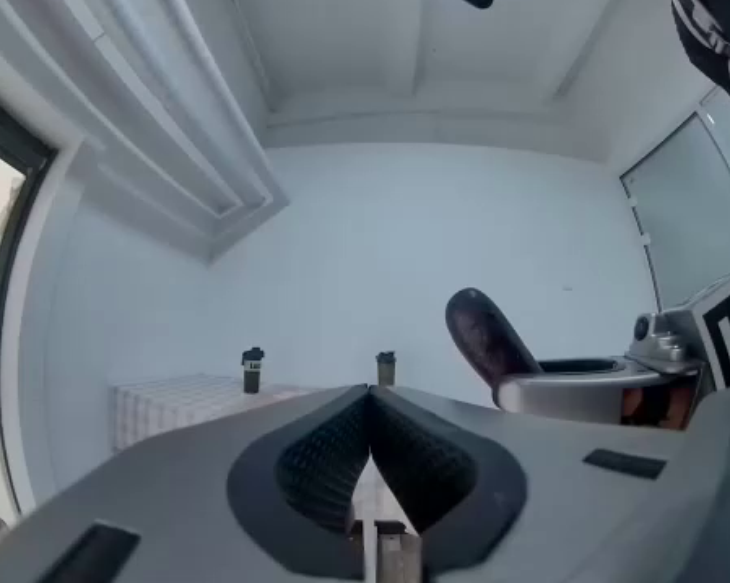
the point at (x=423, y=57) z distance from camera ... 159.0 cm
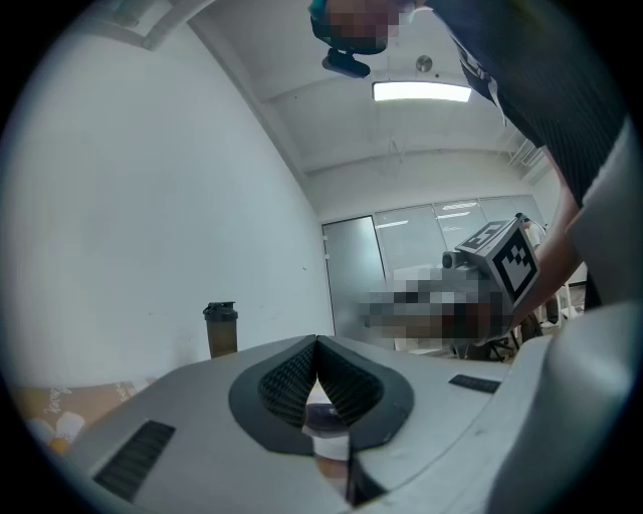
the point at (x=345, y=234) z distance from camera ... 262.7 cm
